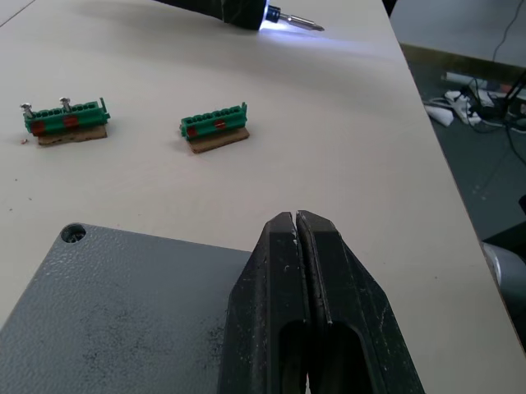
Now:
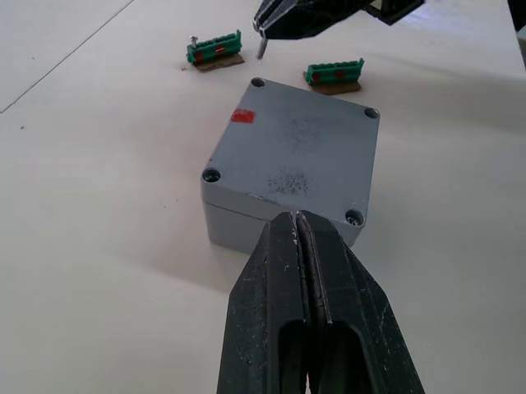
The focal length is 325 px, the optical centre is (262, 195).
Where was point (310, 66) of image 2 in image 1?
[183, 121]
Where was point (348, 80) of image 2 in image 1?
[232, 129]
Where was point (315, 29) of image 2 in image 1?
moved
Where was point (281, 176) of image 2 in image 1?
[96, 330]
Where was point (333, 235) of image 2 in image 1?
on the gripper
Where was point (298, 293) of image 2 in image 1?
on the gripper
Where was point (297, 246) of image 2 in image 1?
on the gripper
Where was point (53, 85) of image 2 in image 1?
out of view
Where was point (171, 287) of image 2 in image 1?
out of view
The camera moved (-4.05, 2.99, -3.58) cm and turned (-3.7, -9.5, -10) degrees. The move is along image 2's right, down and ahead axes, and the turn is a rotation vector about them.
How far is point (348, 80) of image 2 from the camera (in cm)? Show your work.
In image 1: (232, 129)
Lens distortion: small
With the camera's turn undone = (232, 129) rotated by (3.7, 9.5, 10) degrees = (300, 107)
Shift in x = 300 − 348 = -48 px
Pixels from centre = 300 − 262 = 38 px
Depth = (focal length × move right − pixels from centre × move ahead) ÷ shift = (325 × (-4.05) − 38 × (-3.58)) ÷ (-48) = (-1316.25 − (-136.04)) ÷ (-48) = -1180.21 ÷ (-48) = 24.6 cm
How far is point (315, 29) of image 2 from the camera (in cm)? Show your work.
In image 1: it moved, so can't triangulate
Depth by eye ≈ 15.6 cm
